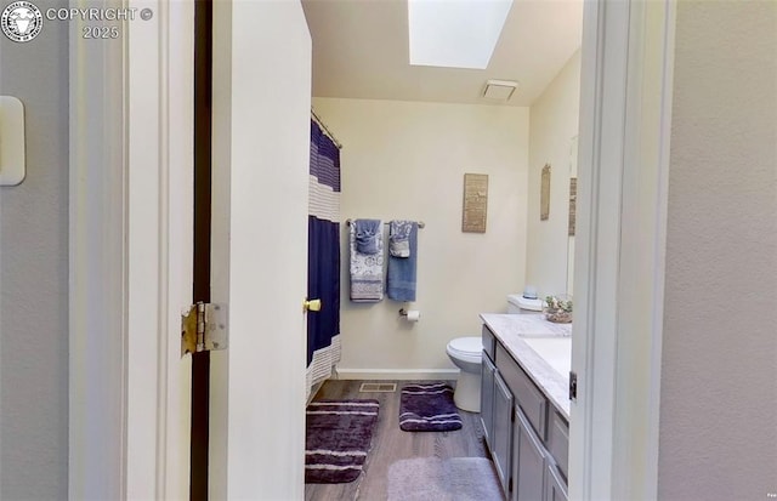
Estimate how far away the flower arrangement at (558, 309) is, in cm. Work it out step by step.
Edge pixels: (544, 309), (572, 309)
Physical size ≈ 15.7 cm
Size in pixels = 572 - 544 = 28 px
Focal length ≈ 350 px
Depth = focal length * physical size / size in pixels = 350 * 15.7 / 28 = 196.2 cm
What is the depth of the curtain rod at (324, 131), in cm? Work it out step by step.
Edge pixels: (310, 113), (341, 149)
Physical size ≈ 34.5 cm
Size in pixels = sqrt((341 - 310)^2 + (149 - 113)^2) = 48 px
Depth = focal length * physical size / size in pixels = 350 * 34.5 / 48 = 251.6 cm
